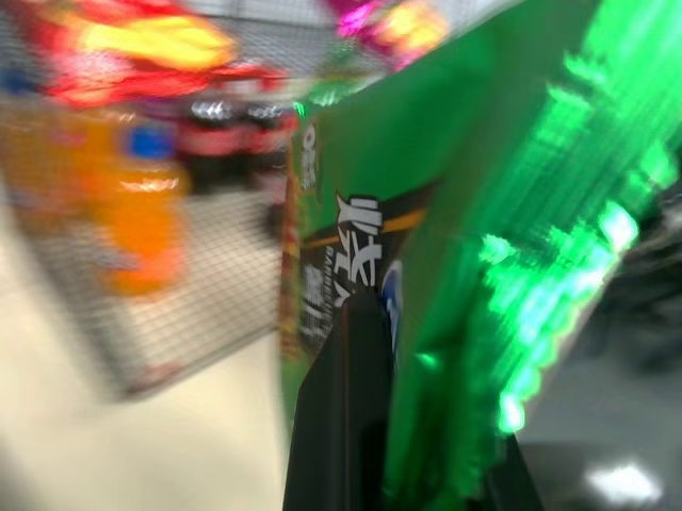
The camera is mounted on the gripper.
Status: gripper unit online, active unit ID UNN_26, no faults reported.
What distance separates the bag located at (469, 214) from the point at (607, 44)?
roughly 28 mm

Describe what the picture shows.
A shiny green packet is up close at a dark gripper, with a blurry wire basket of drink bottles and colorful packets behind it on a pale surface.

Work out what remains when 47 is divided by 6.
The remainder is 5.

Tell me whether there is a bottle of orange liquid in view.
Yes, a bottle of orange liquid is on the left.

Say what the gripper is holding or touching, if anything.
The gripper appears to be holding a shiny green snack bag.

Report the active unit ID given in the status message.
UNN_26

